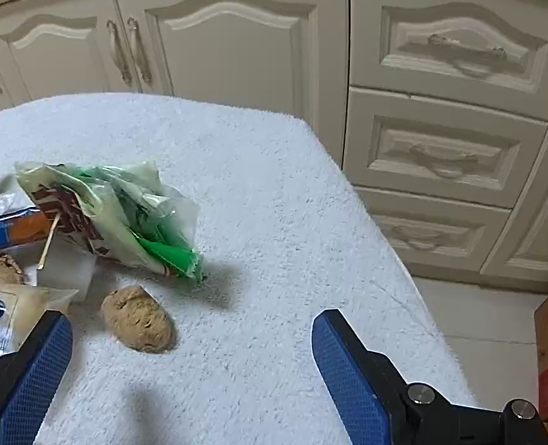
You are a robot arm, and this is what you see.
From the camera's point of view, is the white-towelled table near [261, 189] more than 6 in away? Yep
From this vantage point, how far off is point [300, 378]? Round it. About 5 in
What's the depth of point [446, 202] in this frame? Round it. About 29 in
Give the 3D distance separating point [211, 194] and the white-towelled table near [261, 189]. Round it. About 1 in
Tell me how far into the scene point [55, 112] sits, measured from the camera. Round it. About 11 in
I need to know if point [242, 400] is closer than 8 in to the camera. Yep
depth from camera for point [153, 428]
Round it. About 5 in
